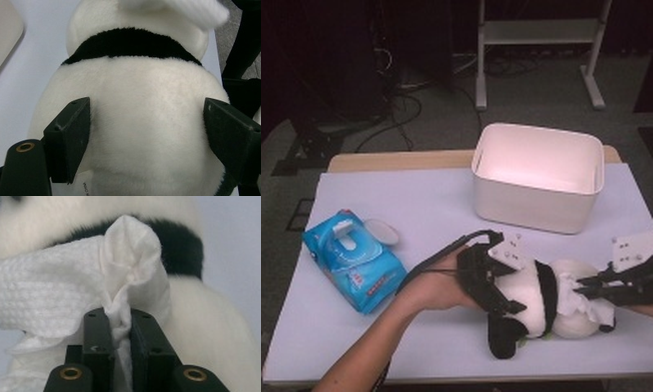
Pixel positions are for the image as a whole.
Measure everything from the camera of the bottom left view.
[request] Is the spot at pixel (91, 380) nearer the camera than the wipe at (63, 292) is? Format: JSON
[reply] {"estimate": true}
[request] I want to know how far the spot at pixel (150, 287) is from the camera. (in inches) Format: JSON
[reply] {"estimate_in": 3.9}
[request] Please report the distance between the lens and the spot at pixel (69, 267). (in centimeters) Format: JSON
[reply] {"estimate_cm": 9.8}
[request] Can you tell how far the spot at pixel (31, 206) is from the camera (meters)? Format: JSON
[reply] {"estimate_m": 0.137}
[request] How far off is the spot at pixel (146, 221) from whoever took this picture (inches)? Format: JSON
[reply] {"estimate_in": 5.7}
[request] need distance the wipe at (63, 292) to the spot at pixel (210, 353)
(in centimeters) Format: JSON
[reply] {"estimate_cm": 6.3}
